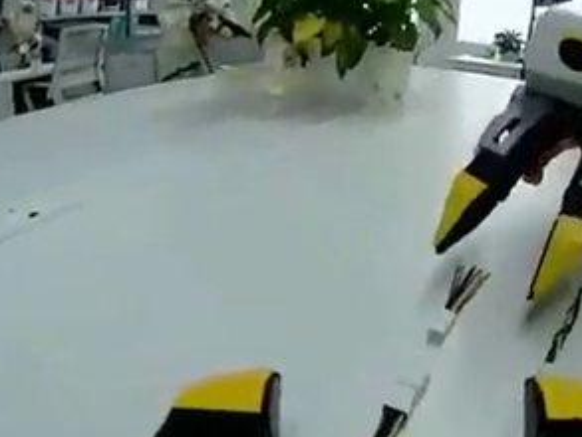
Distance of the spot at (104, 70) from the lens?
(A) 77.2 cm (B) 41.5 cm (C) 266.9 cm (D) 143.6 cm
(C) 266.9 cm
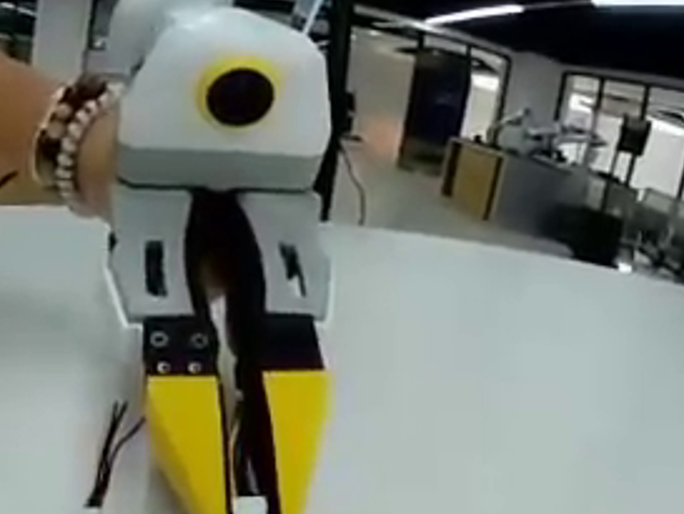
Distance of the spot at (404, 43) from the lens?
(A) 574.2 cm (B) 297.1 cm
(A) 574.2 cm
